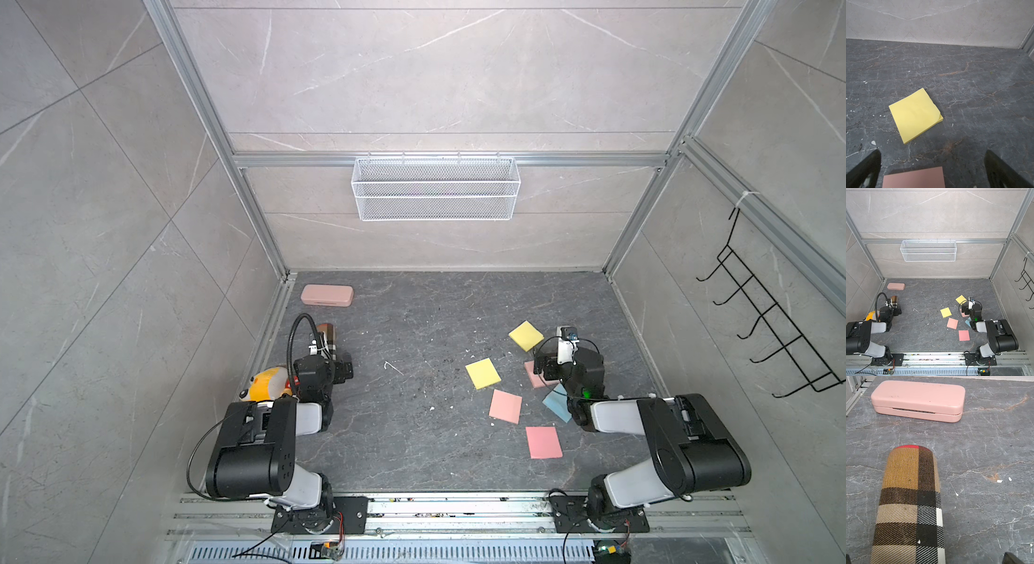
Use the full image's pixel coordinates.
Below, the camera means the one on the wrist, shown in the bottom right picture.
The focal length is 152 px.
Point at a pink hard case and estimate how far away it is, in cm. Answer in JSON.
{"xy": [918, 400], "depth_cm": 24.9}
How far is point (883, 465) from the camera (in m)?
0.208
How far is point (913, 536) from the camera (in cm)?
11.7
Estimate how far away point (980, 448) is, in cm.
22.2
